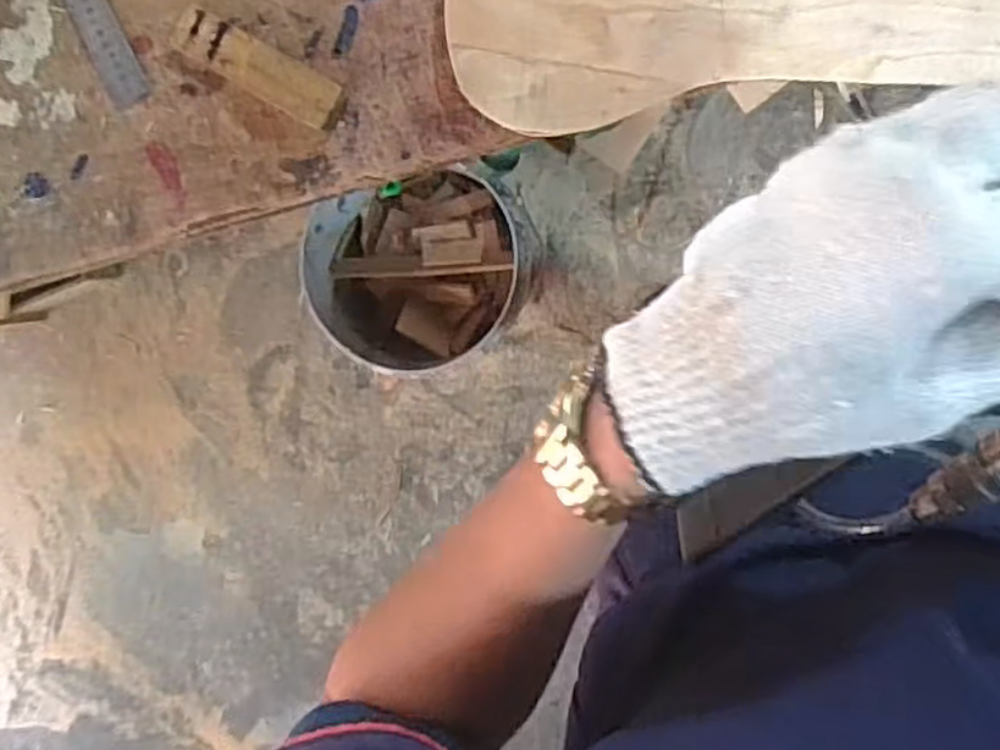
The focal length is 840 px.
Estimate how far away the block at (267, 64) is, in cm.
62.6
